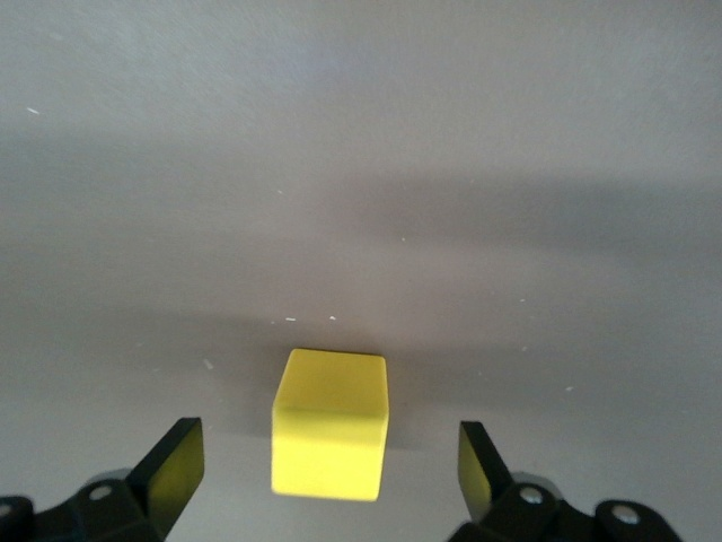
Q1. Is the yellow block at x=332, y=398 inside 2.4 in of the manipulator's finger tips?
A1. Yes

